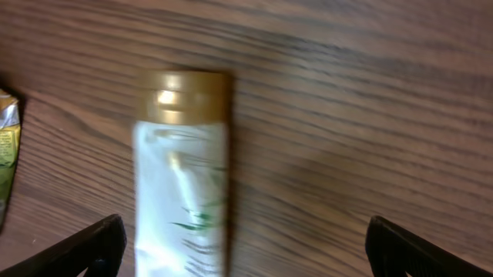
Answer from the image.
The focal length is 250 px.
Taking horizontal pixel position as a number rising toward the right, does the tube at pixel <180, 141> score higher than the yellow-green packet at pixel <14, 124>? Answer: yes
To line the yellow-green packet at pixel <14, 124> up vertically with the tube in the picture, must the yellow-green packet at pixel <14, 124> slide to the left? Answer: no
